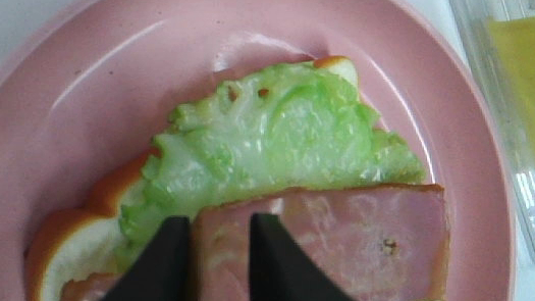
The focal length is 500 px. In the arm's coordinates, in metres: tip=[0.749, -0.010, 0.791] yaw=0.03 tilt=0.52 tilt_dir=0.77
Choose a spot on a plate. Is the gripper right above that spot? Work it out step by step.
Plate: pixel (75, 103)
Where the gripper would land: (213, 248)
Offset right in the image ≈ -0.026 m
Offset up in the image ≈ 0.035 m
Image right, in the arm's axes = (cos(yaw), sin(yaw)) = (cos(0.03), sin(0.03)) = (1.000, 0.030)
Image up, in the arm's axes = (-sin(yaw), cos(yaw)) = (-0.030, 1.000)
Move = offset right × image right + offset up × image up = -0.026 × (1.000, 0.030) + 0.035 × (-0.030, 1.000) = (-0.027, 0.034) m
Target = tip + move = (0.749, -0.010) + (-0.027, 0.034) = (0.722, 0.024) m
Length of the move = √((-0.027)² + 0.034²) = 0.043 m
Lined up (within 0.02 m)? 0.043 ≥ 0.02, so no
